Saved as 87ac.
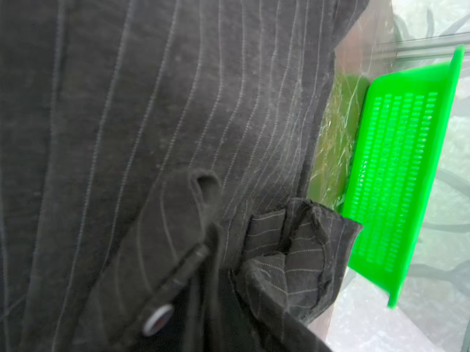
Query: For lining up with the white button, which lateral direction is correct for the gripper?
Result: Left.
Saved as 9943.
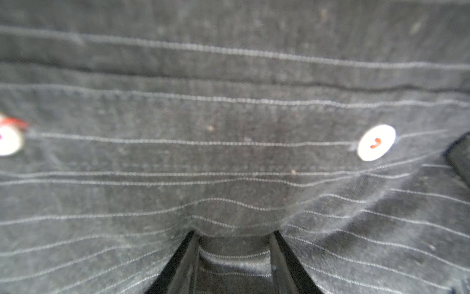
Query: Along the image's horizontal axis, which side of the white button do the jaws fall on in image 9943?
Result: Left.
